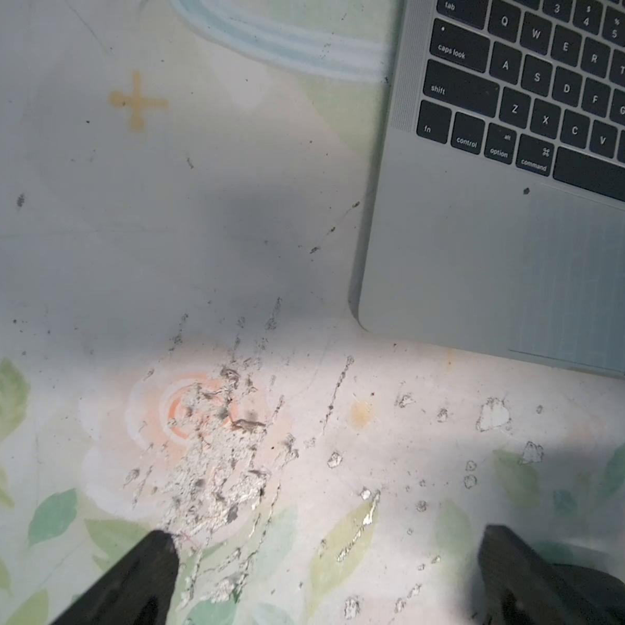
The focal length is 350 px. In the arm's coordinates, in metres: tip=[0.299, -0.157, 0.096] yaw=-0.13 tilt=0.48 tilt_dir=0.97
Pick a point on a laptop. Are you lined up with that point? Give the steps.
Laptop: at (598, 259)
Spot straight below the gripper: (291, 434)
Error right in the picture ≈ 0.174 m
Error up in the picture ≈ 0.084 m
Picture right, in the arm's axes = (cos(yaw), sin(yaw)) = (cos(-0.13), sin(-0.13)) = (0.992, -0.130)
Picture up, in the arm's axes = (-sin(yaw), cos(yaw)) = (0.130, 0.992)
Move = error right · picture right + error up · picture up = 0.174 · (0.992, -0.130) + 0.084 · (0.130, 0.992) = (0.184, 0.061) m
Target = tip + move = (0.299, -0.157) + (0.184, 0.061) = (0.483, -0.096) m
Distance to move = √(0.184² + 0.061²) = 0.194 m
Lined up (within 0.02 m)? 0.194 ≥ 0.02, so no
